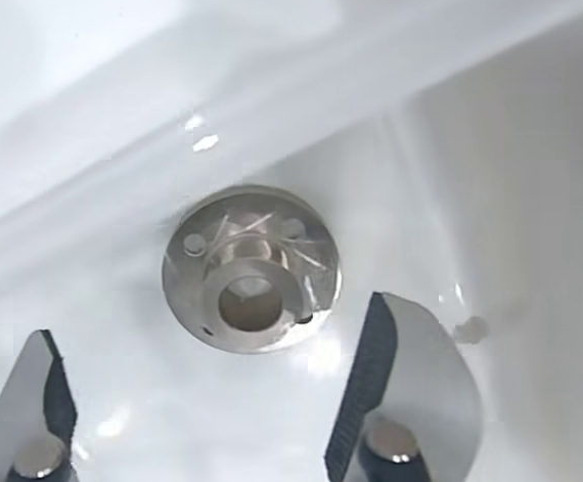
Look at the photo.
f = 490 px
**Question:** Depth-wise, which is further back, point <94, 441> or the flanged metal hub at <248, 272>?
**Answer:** point <94, 441>

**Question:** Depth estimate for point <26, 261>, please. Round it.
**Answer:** 16 cm

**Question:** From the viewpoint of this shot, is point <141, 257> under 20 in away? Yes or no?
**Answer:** yes

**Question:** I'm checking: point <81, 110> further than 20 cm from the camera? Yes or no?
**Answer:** no

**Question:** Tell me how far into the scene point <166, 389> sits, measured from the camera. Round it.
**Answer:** 20 cm

